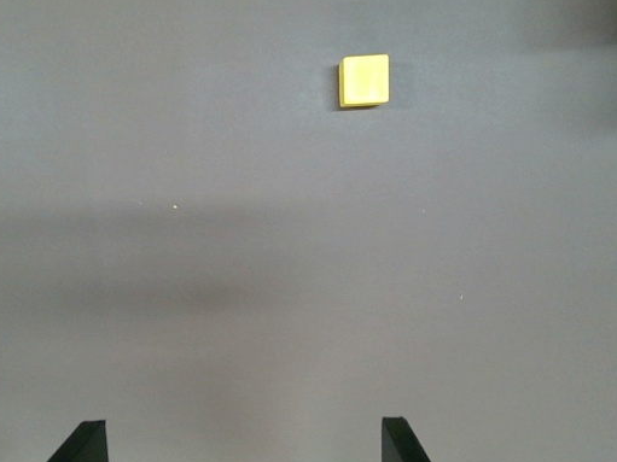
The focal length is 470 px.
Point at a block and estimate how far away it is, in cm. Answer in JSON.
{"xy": [362, 81], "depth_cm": 51.2}
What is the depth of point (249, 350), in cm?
64.0
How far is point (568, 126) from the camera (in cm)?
55.1
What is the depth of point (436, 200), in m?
0.580
